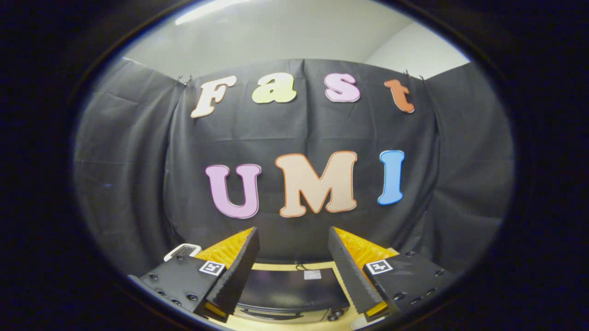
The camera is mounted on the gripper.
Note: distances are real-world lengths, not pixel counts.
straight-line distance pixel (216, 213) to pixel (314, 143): 632mm
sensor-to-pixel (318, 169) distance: 659mm
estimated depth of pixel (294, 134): 663mm
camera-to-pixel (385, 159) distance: 659mm
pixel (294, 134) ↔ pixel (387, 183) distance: 531mm
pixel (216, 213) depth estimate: 670mm
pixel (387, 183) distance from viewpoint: 661mm
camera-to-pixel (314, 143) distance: 663mm
